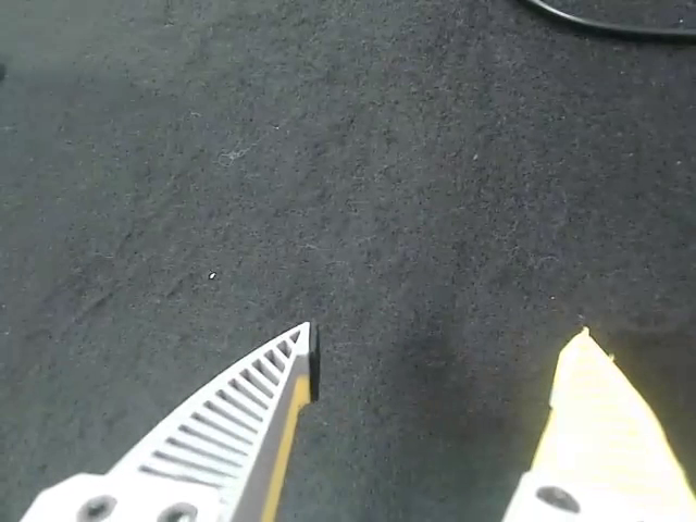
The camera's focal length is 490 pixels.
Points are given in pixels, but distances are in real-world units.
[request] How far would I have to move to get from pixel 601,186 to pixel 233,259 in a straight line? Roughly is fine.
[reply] 0.13 m
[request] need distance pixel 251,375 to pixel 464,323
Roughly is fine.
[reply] 0.08 m
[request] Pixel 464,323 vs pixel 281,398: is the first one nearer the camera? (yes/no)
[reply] no
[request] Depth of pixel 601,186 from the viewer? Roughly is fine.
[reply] 0.16 m
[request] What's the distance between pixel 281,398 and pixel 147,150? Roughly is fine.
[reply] 0.15 m
